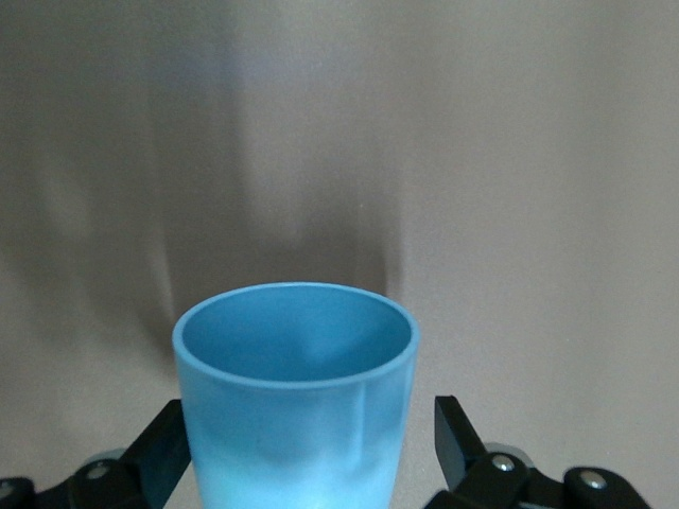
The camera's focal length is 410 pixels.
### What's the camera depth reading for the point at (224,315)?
I'd estimate 14.8 cm.

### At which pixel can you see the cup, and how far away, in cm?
(298,425), 10.6 cm

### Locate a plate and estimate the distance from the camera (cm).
This photo doesn't show any plate.

